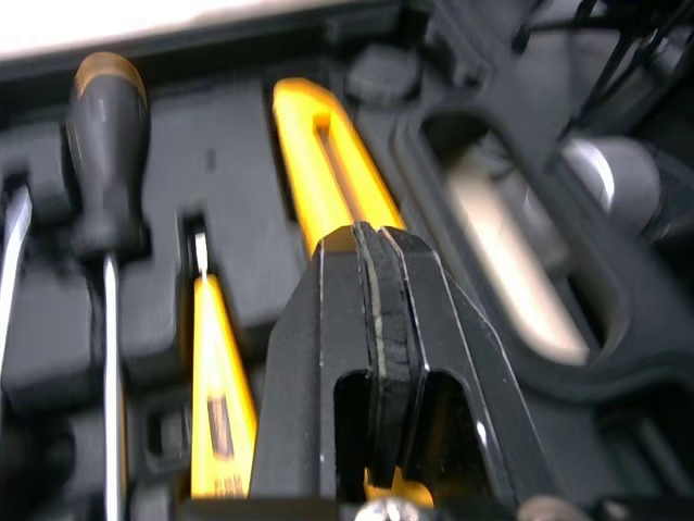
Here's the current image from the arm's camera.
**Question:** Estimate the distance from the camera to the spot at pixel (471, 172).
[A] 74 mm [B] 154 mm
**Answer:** B

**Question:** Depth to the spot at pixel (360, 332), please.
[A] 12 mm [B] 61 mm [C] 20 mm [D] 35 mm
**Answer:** B

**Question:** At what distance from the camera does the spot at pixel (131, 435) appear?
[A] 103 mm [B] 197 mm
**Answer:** A

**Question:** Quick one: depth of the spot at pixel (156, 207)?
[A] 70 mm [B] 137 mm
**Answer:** B

